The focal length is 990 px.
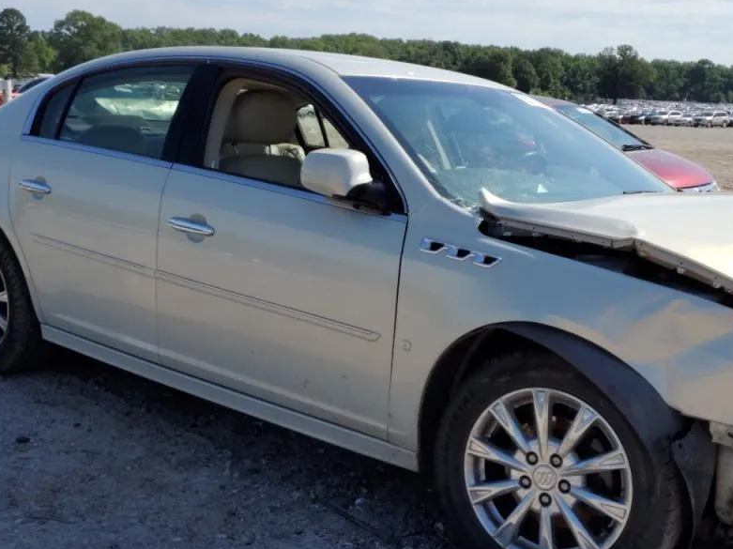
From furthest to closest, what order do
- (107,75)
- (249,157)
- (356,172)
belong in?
(107,75)
(249,157)
(356,172)

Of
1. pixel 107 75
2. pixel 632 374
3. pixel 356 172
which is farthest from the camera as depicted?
pixel 107 75

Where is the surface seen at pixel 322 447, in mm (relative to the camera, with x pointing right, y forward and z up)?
(-206, 4631, -810)

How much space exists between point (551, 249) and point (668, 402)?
69 centimetres

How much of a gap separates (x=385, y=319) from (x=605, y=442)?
36.2 inches

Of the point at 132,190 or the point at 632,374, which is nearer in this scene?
the point at 632,374

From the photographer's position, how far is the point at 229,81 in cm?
448

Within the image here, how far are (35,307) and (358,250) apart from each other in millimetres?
2297

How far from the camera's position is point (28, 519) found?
3879 millimetres

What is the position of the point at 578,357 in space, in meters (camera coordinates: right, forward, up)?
(0.68, 3.10, -0.26)

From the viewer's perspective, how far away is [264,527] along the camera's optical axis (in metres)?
3.84

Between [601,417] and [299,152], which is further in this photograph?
[299,152]

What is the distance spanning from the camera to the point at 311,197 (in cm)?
391

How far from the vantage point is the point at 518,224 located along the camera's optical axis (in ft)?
11.1

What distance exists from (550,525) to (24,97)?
12.3ft

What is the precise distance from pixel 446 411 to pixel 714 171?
2356 centimetres

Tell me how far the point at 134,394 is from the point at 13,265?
0.91 metres

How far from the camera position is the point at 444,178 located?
149 inches

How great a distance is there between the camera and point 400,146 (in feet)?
12.5

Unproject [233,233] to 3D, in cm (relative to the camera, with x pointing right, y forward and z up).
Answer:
(-54, 409, 17)

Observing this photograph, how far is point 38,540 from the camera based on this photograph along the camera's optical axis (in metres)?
3.72

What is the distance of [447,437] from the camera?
3463 millimetres
